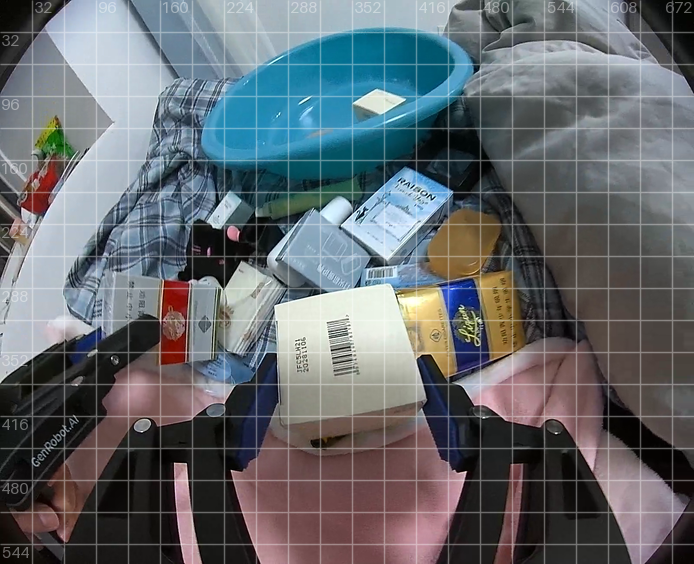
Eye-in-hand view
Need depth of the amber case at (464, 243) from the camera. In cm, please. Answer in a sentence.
In camera coordinates, the amber case at (464, 243) has a depth of 17.4 centimetres.
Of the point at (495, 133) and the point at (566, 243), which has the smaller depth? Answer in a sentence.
In the comparison between the point at (495, 133) and the point at (566, 243), the closer to the camera is the point at (566, 243).
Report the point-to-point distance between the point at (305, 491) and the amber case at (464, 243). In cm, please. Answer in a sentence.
From the point at (305, 491) to the amber case at (464, 243) it is 20.4 centimetres.
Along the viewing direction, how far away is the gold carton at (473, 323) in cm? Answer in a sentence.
From where the picture was taken, the gold carton at (473, 323) is about 14.2 centimetres away.
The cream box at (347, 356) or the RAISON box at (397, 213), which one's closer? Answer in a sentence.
Comparing the RAISON box at (397, 213) and the cream box at (347, 356), the smaller distance from the camera belongs to the cream box.
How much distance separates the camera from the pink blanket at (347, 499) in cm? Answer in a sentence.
The pink blanket at (347, 499) is at a depth of 13.2 centimetres.
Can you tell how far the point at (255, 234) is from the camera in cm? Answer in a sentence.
The z-distance from the camera to the point at (255, 234) is 23.8 centimetres.
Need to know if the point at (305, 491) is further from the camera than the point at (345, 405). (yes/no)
Yes
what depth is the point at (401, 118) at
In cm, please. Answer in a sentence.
The photo places the point at (401, 118) at a depth of 16.7 centimetres.
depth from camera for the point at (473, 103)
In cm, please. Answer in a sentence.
The z-distance from the camera to the point at (473, 103) is 15.9 centimetres.
